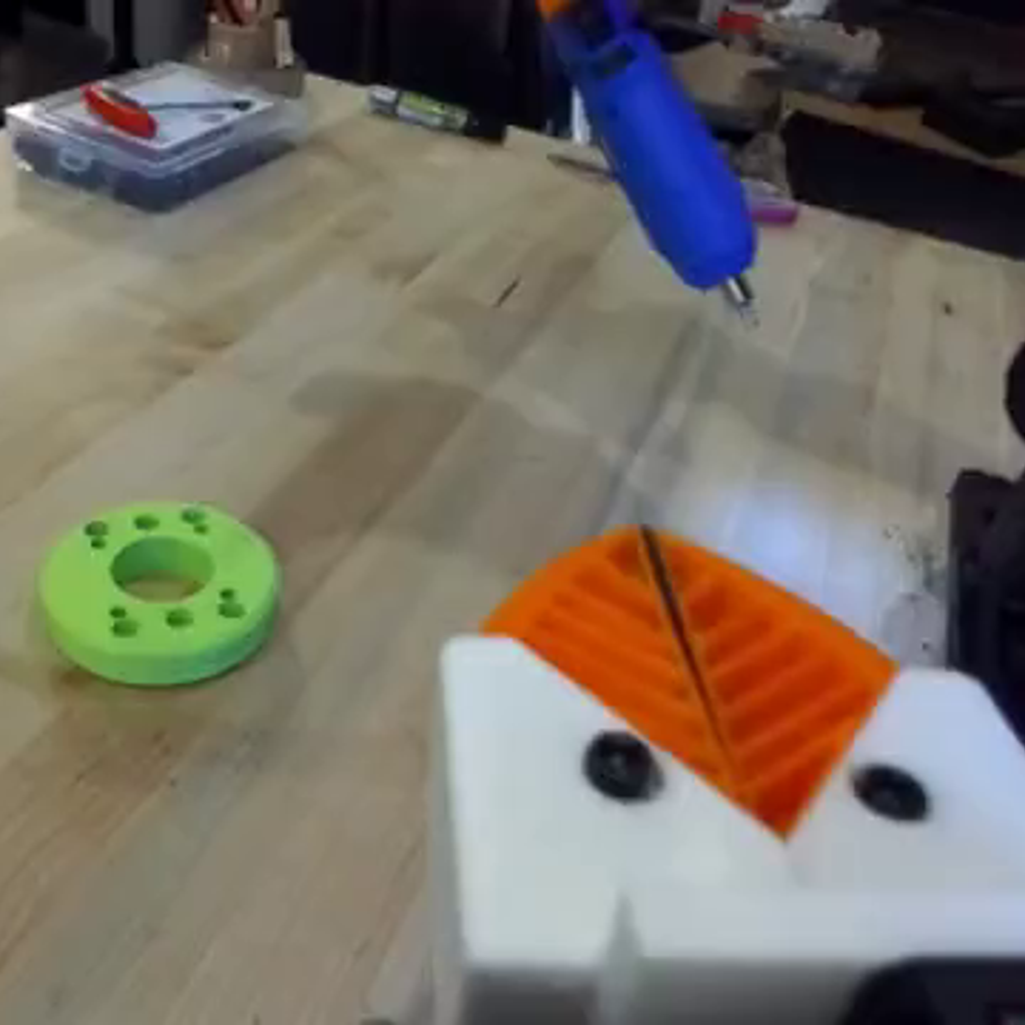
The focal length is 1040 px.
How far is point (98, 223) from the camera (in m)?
0.681
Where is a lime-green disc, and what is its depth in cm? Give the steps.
Location: (160, 573)
Edge pixels: (41, 593), (277, 593)
Apparent span = 277 - 41 = 236 px
Real span: about 8.6 cm
Distance = focal length * real span / apparent span = 1040 * 8.6 / 236 = 37.9 cm
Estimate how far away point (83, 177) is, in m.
0.714
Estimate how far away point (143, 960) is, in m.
0.293
